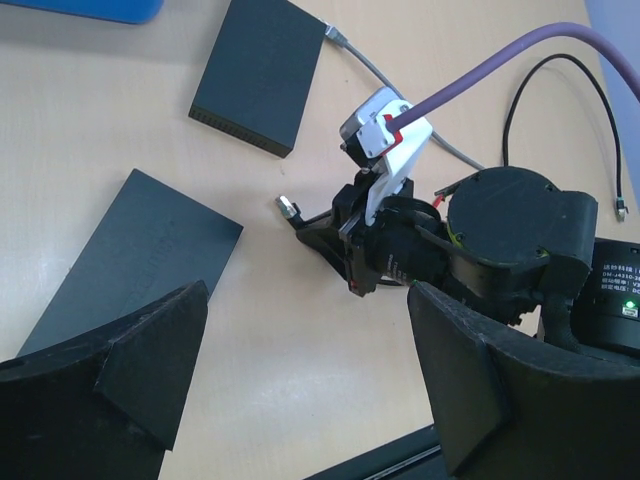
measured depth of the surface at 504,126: 569 millimetres
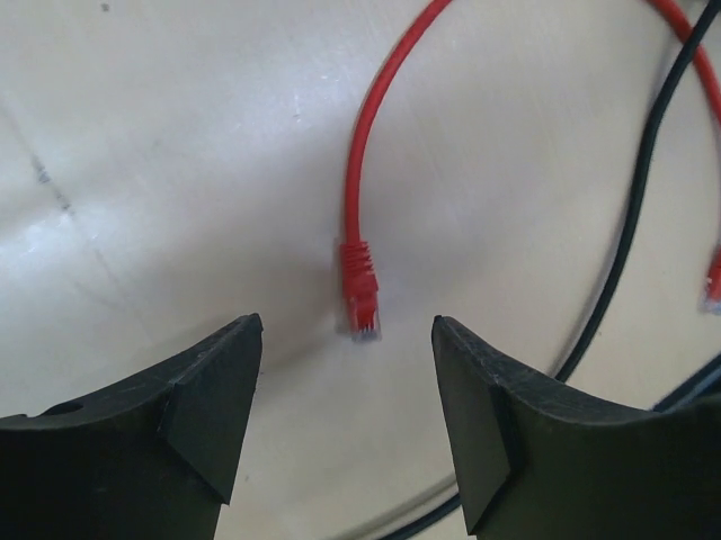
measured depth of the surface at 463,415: 109 millimetres
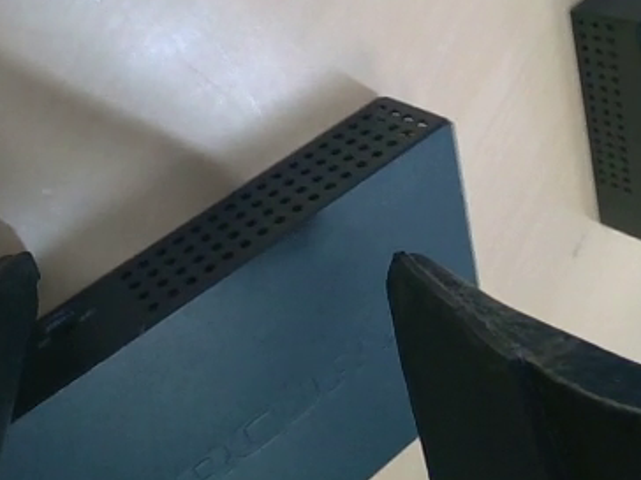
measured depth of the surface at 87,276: 153 millimetres
